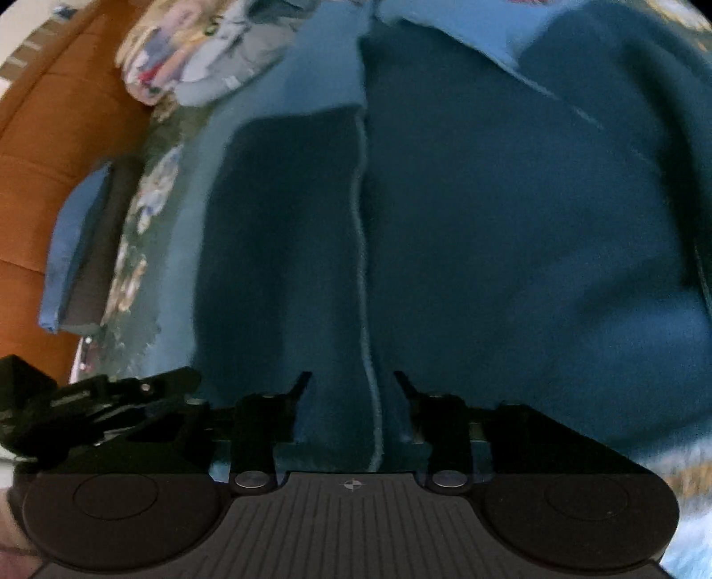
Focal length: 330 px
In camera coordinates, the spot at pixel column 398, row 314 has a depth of 0.19 meters.
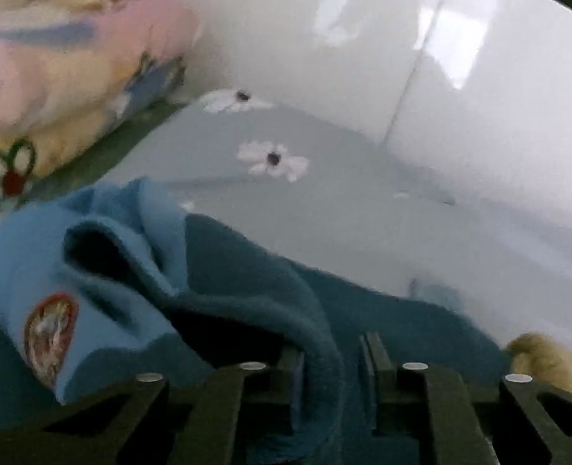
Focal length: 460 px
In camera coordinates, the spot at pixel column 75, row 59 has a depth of 0.53 meters.
